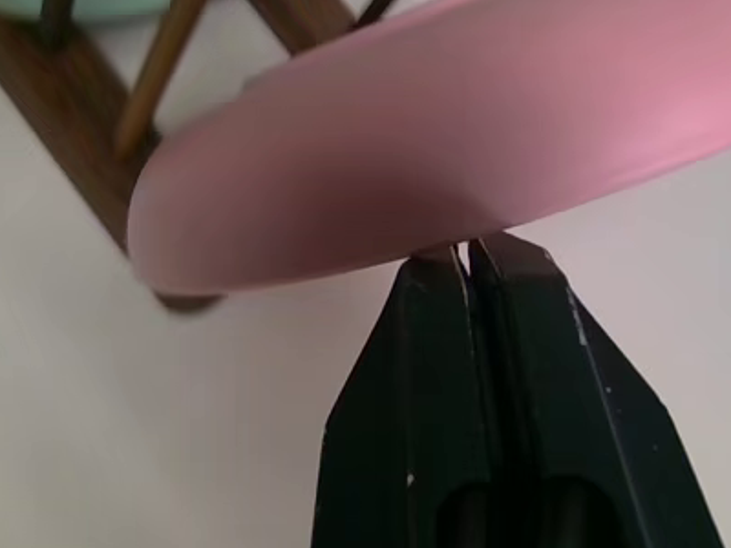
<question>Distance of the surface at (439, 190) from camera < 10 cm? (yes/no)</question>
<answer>yes</answer>
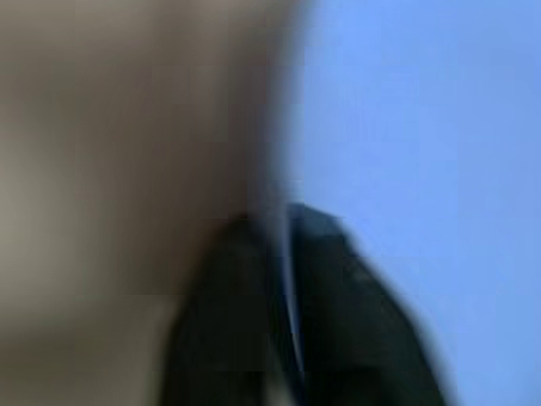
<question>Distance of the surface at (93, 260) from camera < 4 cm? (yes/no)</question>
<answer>no</answer>
